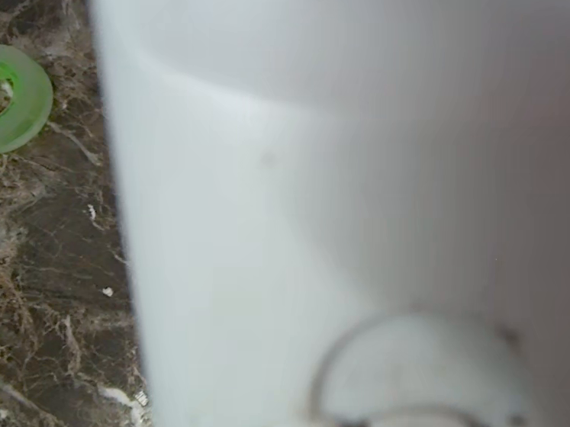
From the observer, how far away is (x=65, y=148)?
289 mm

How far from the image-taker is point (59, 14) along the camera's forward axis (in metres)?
0.314

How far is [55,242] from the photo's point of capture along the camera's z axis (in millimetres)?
276

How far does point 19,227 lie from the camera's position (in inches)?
11.12

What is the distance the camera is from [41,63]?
0.307 metres

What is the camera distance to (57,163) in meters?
0.288

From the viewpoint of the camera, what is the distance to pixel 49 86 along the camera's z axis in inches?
11.77

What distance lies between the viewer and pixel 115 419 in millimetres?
244

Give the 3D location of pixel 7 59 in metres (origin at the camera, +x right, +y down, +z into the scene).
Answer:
(-0.132, -0.071, 0.297)

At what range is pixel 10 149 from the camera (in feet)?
0.968
